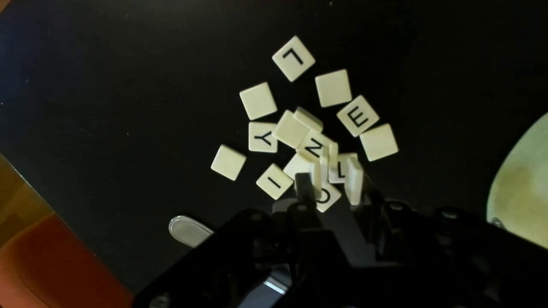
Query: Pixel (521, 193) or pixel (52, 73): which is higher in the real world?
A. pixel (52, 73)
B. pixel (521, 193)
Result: B.
